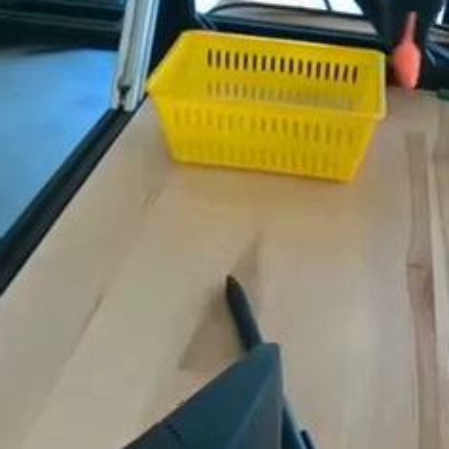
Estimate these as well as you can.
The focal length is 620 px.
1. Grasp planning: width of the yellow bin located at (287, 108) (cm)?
14.7cm
